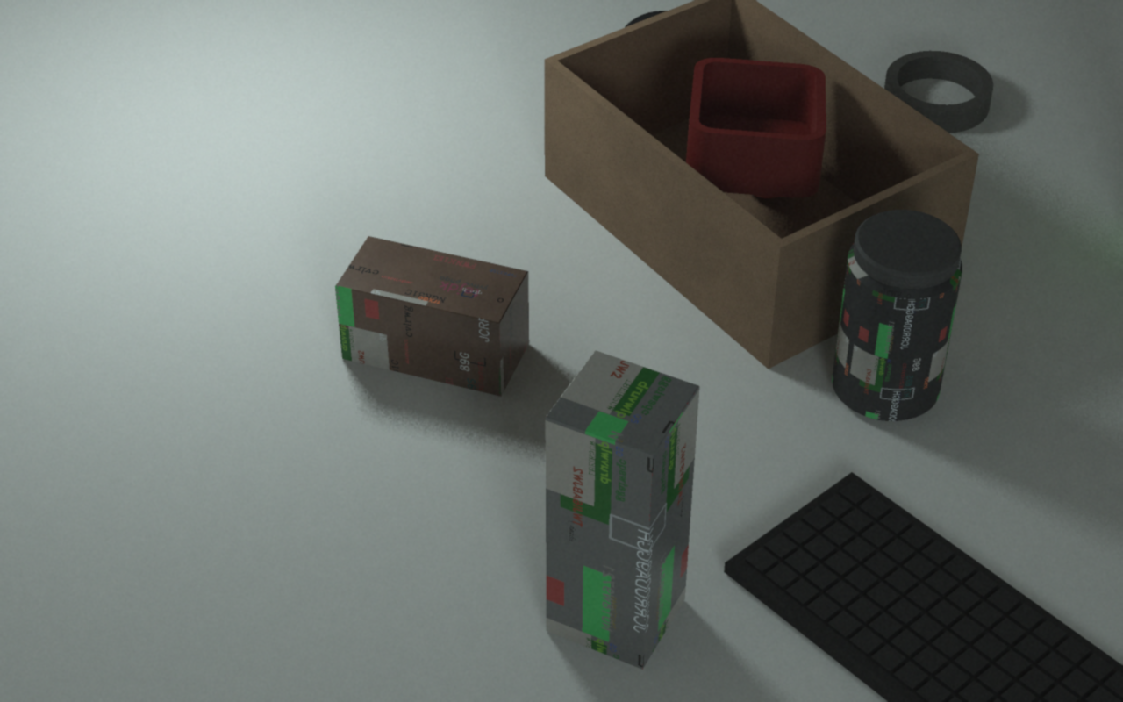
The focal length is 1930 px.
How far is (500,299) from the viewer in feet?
4.692

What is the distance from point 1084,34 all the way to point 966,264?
38.0cm

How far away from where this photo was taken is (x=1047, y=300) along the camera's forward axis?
1.546 meters

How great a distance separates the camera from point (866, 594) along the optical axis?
1295mm

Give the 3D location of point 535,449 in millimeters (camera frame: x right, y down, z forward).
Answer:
(-19, 73, 1419)

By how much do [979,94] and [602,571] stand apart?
70.6 centimetres

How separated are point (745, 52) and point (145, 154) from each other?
53.2 cm

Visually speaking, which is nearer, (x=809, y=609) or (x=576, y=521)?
(x=576, y=521)

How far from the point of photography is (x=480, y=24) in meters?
1.844

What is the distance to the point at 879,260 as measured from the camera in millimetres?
1354

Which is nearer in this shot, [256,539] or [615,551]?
[615,551]

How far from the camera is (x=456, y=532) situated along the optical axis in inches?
53.49

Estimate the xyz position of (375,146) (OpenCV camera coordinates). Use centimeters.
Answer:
(-16.3, -17.9, 169.7)

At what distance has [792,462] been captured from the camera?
1411mm

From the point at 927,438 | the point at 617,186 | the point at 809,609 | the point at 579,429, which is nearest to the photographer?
the point at 579,429

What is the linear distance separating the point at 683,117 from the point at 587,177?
0.159 meters

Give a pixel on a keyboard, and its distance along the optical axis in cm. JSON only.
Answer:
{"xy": [915, 608], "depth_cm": 128.6}

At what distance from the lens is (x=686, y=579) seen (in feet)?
4.352
